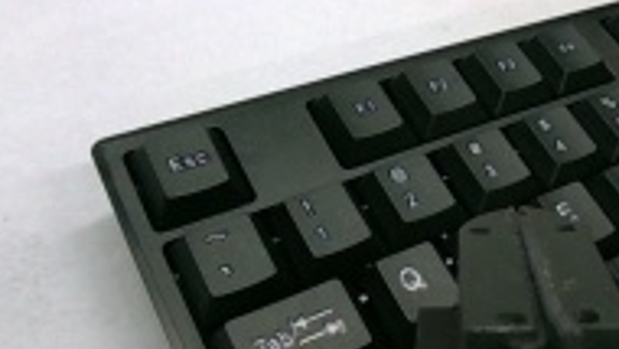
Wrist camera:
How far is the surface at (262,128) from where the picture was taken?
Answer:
Maybe 15 cm.
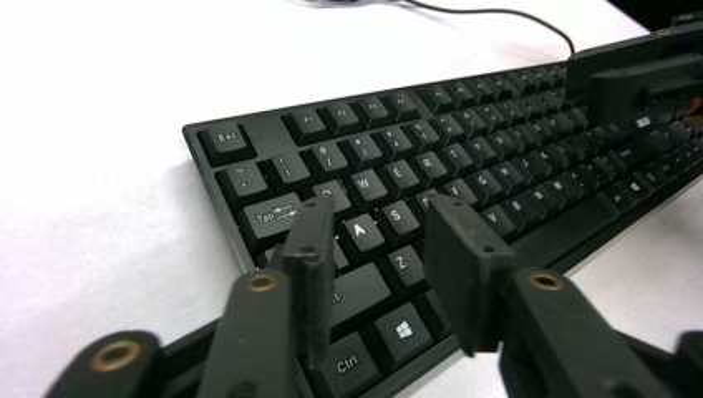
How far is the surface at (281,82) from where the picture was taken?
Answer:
Maybe 21 cm.
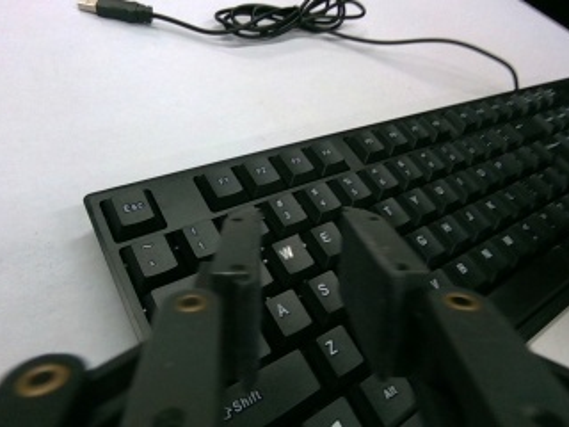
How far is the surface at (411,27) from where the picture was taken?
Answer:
Maybe 37 cm.
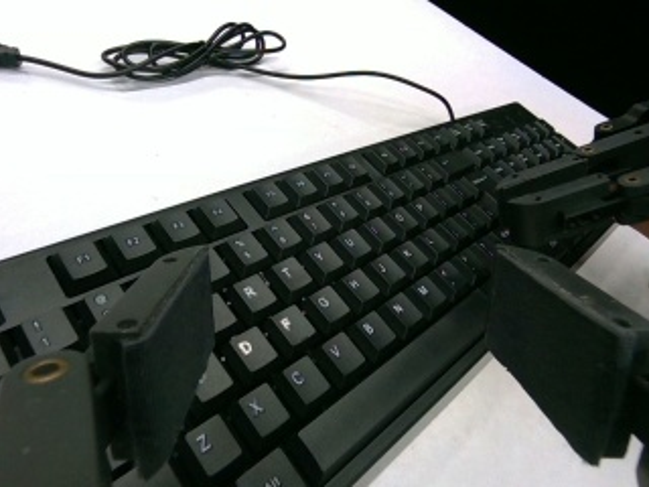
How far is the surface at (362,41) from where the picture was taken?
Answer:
Maybe 42 cm.
